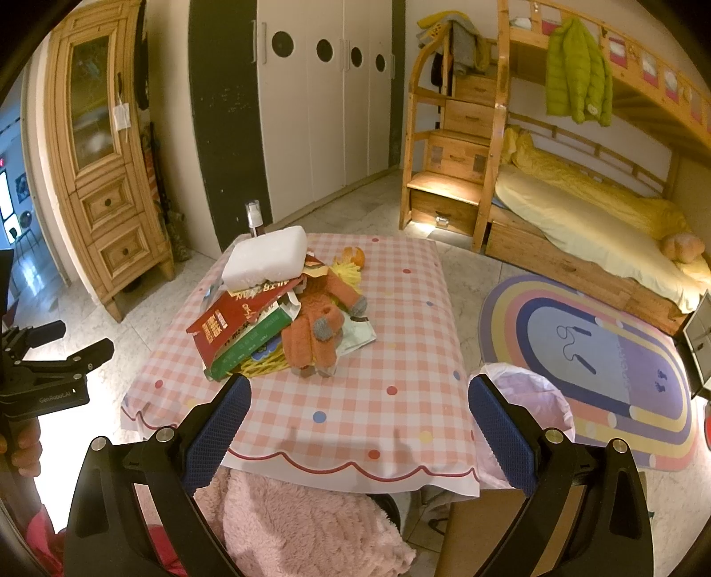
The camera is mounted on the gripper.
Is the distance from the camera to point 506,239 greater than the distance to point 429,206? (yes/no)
No.

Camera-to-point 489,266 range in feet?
4.2

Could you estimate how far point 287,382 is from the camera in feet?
1.0

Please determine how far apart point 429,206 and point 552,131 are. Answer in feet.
5.4

